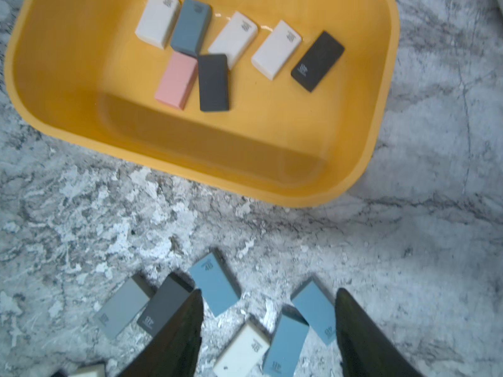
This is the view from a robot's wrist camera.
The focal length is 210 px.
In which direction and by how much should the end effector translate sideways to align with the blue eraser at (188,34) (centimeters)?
Left 7.7 cm
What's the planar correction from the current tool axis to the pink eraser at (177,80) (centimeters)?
Left 8.6 cm / up 8.0 cm
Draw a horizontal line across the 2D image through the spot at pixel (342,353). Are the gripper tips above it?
Yes
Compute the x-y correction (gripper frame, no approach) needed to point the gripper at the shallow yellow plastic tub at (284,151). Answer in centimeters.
Right 1.2 cm / up 2.5 cm
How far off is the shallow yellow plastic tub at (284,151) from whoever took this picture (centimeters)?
19.8 cm
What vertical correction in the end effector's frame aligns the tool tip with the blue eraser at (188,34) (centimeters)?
Up 11.5 cm
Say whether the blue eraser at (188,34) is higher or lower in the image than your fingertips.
Higher
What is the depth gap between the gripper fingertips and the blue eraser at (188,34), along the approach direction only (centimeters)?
16.8 cm
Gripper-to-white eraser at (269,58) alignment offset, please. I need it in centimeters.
Left 0.2 cm / up 9.7 cm
